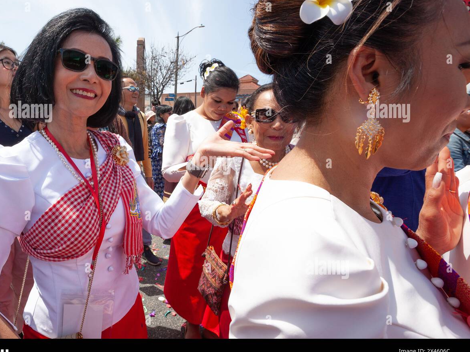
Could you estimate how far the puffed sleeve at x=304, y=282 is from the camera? 52.3 cm
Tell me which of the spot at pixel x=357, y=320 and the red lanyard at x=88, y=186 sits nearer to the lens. the spot at pixel x=357, y=320
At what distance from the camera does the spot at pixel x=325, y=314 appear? 52.0 cm
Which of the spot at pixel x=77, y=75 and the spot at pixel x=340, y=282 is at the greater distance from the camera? the spot at pixel x=77, y=75
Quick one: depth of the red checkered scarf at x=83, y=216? 90.0 cm
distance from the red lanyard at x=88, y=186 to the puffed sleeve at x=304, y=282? 62.7 cm
